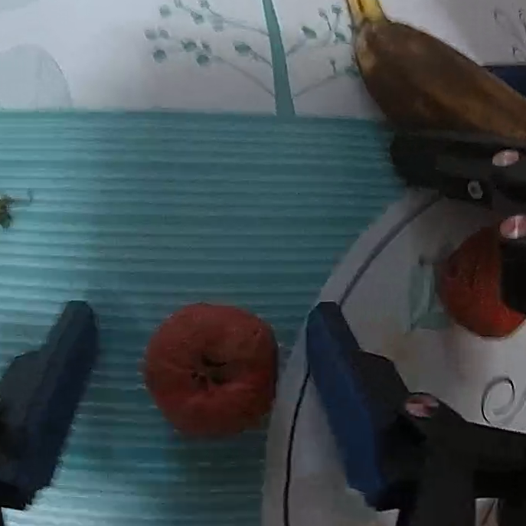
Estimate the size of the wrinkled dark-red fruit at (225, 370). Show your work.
Physical size ≈ 3.0 cm
Edge pixels: (142, 366), (276, 373)
Size in the image = √((276 − 142)² + (373 − 366)²) = 134 px
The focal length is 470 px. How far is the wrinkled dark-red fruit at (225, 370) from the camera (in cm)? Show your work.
Depth = focal length × physical size ÷ size in the image = 470 × 3.0 ÷ 134 = 10.5 cm
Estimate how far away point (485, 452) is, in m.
0.062
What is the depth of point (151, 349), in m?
0.104
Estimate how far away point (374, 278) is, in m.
0.133
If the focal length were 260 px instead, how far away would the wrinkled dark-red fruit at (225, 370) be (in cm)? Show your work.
Depth = focal length × physical size ÷ size in the image = 260 × 3.0 ÷ 134 = 5.8 cm
